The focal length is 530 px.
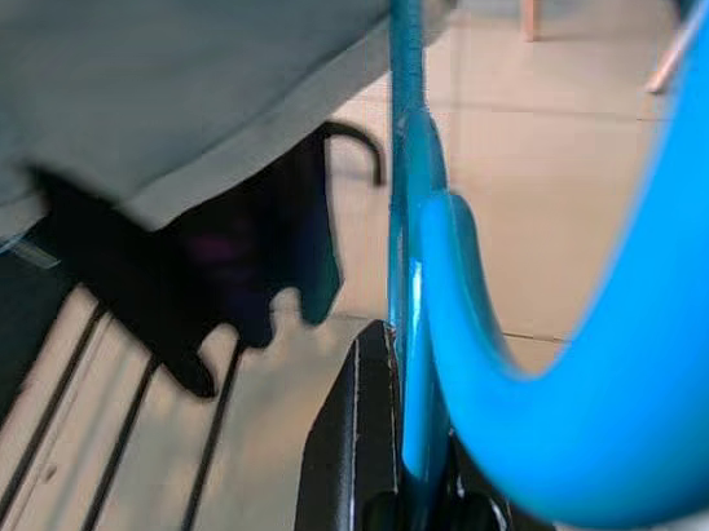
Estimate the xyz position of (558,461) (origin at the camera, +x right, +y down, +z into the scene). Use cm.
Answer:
(1.9, 1.9, 4.9)

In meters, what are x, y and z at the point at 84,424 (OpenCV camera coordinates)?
(-0.408, 0.240, 0.794)

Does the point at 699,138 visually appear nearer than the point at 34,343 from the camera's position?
Yes

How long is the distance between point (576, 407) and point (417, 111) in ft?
0.234

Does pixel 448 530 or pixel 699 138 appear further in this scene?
pixel 448 530

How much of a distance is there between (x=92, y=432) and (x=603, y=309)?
0.883 metres

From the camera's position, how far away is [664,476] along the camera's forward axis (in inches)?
1.82

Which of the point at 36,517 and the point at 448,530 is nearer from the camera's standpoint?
the point at 448,530

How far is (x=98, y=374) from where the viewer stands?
83.3cm

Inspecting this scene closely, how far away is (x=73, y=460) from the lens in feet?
2.515

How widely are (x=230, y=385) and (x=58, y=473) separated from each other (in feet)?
0.869

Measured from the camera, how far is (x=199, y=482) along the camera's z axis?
743 millimetres

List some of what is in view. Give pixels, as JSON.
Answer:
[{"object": "blue hanger", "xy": [470, 359]}]

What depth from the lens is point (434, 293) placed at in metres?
0.063

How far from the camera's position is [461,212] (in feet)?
0.232

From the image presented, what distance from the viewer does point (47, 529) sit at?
71.9 cm

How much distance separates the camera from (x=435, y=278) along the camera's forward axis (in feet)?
0.210
